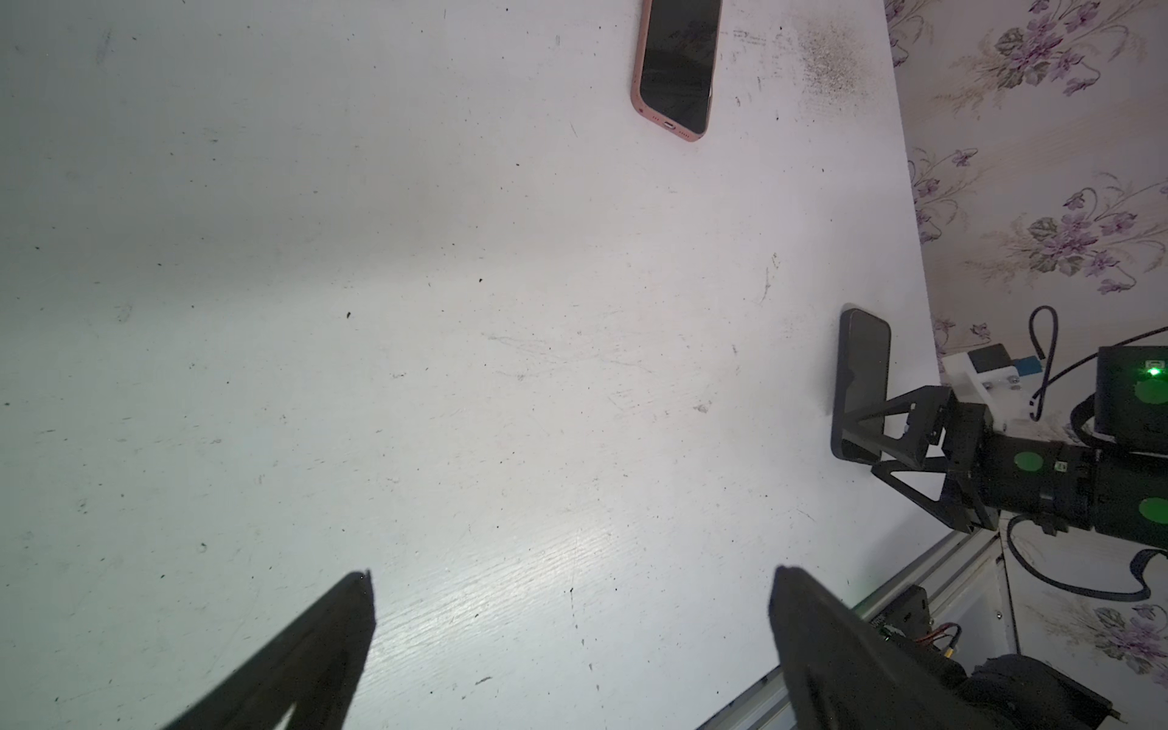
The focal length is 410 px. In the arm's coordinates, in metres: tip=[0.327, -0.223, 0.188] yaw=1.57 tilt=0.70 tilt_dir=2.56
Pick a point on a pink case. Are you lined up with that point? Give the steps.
Pink case: pixel (676, 62)
Spot straight below the gripper: (449, 476)
Error right in the picture ≈ 0.172 m
Error up in the picture ≈ 0.308 m
Picture right, in the arm's axes = (cos(yaw), sin(yaw)) = (cos(1.57), sin(1.57)) = (0.001, 1.000)
Picture up, in the arm's axes = (-sin(yaw), cos(yaw)) = (-1.000, 0.001)
Move = error right · picture right + error up · picture up = 0.172 · (0.001, 1.000) + 0.308 · (-1.000, 0.001) = (-0.308, 0.172) m
Target = tip + move = (0.327, -0.223) + (-0.308, 0.172) = (0.019, -0.051) m
Length of the move = √((-0.308)² + 0.172²) = 0.353 m
Lined up (within 0.02 m)? 0.353 ≥ 0.02, so no
